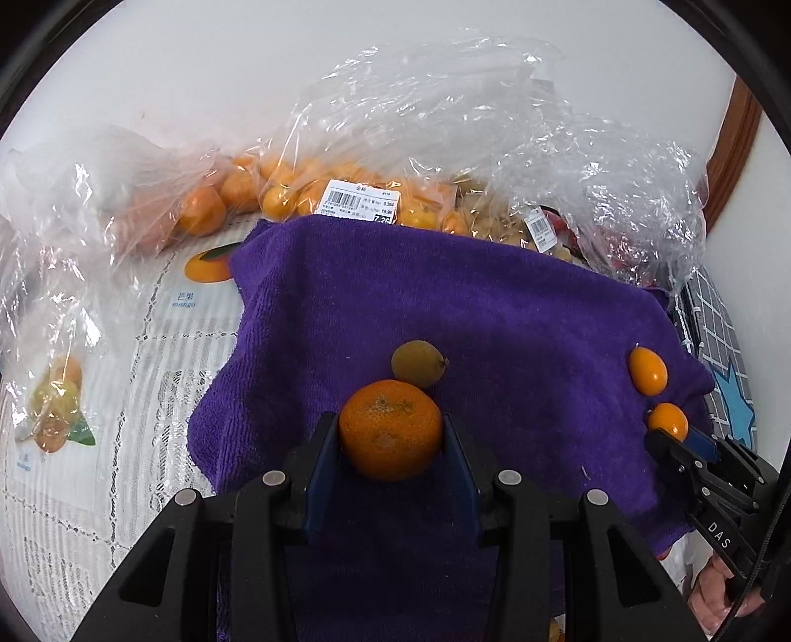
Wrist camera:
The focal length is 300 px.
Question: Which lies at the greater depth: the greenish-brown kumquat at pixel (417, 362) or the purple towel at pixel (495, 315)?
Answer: purple towel

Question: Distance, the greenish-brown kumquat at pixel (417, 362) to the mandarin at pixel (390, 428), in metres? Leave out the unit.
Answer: 0.041

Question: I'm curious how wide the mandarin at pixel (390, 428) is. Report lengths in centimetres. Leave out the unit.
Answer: 3.8

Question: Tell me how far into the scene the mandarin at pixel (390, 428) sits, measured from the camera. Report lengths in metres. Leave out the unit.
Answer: 0.103

